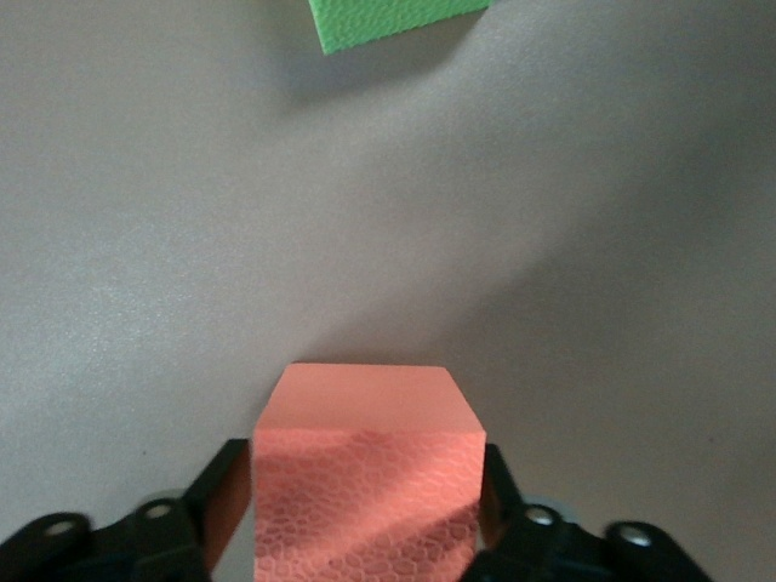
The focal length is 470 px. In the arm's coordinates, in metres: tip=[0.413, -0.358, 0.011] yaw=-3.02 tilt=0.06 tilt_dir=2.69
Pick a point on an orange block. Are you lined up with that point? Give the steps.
Orange block: pixel (364, 473)
Going straight down, the gripper lands at: (362, 473)
Gap right in the picture ≈ 0.002 m
Gap up in the picture ≈ 0.024 m
Picture right, in the arm's axes = (cos(yaw), sin(yaw)) = (cos(-3.02), sin(-3.02)) = (-0.993, -0.121)
Picture up, in the arm's axes = (-sin(yaw), cos(yaw)) = (0.121, -0.993)
Move = gap right × picture right + gap up × picture up = 0.002 × (-0.993, -0.121) + 0.024 × (0.121, -0.993) = (0.001, -0.024) m
Goal = tip + move = (0.413, -0.358) + (0.001, -0.024) = (0.414, -0.382) m
Length of the move = √(0.001² + (-0.024)²) = 0.024 m
Lined up (within 0.02 m)? 0.024 ≥ 0.02, so no
